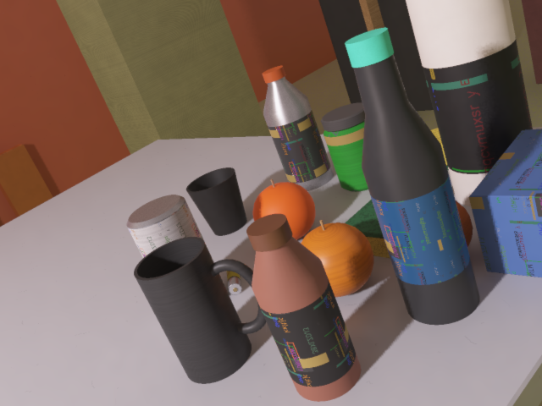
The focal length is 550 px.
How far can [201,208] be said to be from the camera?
734 millimetres

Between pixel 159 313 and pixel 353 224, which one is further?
pixel 353 224

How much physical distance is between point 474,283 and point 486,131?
0.170m

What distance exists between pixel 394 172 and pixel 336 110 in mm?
346

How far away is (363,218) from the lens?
0.583m

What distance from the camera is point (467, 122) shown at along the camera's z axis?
1.770ft

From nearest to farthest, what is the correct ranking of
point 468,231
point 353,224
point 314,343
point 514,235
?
point 314,343
point 514,235
point 468,231
point 353,224

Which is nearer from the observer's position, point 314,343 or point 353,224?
point 314,343

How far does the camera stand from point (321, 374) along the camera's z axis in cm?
40.0

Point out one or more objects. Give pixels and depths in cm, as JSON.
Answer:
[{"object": "mug", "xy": [197, 308], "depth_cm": 44.8}, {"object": "jar", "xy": [346, 144], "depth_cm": 68.9}, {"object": "bottle", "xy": [301, 312], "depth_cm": 37.9}]

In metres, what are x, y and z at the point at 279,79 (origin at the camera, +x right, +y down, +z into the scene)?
(0.011, -0.168, 0.740)

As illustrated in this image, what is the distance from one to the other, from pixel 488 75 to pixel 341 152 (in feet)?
0.727

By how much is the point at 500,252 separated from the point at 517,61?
0.191 m

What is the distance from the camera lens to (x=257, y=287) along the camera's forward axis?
38.6 cm

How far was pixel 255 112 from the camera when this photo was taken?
6.623ft

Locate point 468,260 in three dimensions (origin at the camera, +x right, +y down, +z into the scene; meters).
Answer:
(0.155, 0.045, 0.434)

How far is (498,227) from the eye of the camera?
1.479ft

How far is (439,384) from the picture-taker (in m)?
0.388
